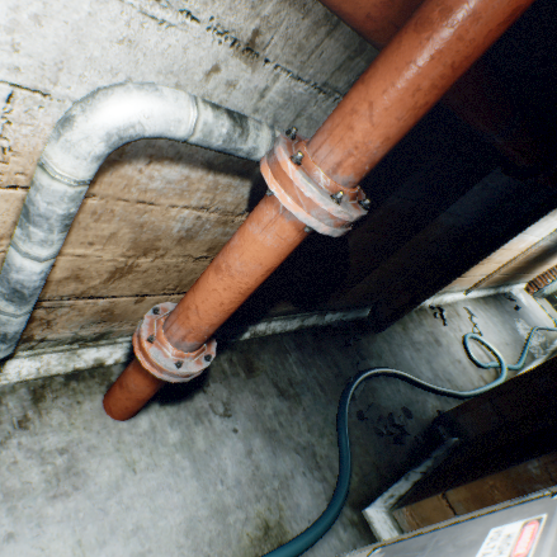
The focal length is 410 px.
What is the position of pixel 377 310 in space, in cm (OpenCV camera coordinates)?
(114, 38, 477)

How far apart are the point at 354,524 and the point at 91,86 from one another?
3045 mm

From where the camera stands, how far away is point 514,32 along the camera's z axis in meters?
1.73

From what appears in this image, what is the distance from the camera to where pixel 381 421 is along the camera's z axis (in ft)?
12.4

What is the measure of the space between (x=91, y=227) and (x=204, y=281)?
0.48 meters

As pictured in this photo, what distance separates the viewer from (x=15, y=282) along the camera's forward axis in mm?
1352

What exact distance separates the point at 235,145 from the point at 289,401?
2373 millimetres

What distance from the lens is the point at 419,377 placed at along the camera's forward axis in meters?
4.77

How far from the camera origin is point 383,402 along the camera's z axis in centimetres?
400

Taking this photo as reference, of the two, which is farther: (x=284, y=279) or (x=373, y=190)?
(x=284, y=279)

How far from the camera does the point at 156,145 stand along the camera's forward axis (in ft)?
4.53

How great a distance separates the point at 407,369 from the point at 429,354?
30.0 inches

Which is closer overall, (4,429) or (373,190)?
(4,429)

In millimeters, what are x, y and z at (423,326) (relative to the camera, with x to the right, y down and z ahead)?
(2015, 689, 5747)

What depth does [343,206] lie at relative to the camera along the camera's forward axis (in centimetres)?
128

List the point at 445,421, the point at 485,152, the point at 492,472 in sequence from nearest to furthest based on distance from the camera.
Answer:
the point at 492,472 < the point at 485,152 < the point at 445,421

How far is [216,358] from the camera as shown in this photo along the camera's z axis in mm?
3013

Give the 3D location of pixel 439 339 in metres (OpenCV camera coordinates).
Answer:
(2.28, 0.88, 5.83)

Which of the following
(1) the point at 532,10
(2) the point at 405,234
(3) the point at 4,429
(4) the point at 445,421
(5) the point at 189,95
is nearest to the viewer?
(5) the point at 189,95

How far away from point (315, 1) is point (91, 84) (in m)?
0.69

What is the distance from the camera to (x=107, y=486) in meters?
2.02

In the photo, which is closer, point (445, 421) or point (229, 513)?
point (229, 513)

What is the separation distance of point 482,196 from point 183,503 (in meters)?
3.23
